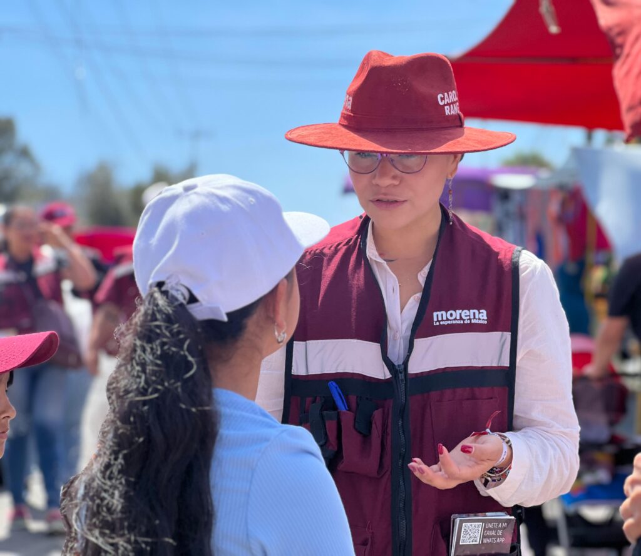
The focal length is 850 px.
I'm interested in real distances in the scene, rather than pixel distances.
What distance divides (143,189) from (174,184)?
4278 centimetres

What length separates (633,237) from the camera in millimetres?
4602

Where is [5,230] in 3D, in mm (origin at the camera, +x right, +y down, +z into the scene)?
(-2134, -323, 5762)

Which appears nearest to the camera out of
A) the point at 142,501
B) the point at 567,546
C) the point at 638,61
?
the point at 142,501

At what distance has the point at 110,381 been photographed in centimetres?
132

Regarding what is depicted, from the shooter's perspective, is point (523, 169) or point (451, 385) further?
point (523, 169)

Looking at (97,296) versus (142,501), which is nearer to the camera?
(142,501)

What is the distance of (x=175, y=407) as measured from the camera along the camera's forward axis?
48.2 inches

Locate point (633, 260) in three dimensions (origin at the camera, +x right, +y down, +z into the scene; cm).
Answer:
(153, -9, 416)

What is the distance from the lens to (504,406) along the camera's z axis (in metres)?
2.00

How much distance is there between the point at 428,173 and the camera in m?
2.05

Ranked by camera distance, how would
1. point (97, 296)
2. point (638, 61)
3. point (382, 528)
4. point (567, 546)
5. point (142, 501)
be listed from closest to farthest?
point (142, 501) < point (382, 528) < point (638, 61) < point (567, 546) < point (97, 296)

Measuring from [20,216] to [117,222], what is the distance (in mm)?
38338

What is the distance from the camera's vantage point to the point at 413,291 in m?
2.09

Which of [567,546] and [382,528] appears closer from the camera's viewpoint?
[382,528]

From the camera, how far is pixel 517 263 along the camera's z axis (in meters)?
2.02

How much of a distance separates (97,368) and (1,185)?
35.1 meters

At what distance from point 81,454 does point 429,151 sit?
210 inches

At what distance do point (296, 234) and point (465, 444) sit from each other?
2.10 feet

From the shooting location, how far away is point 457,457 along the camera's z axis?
1.83 m

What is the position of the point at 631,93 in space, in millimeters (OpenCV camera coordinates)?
(931, -552, 2539)

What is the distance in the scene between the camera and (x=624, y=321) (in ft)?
14.1

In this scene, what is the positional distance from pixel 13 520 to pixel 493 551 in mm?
4483
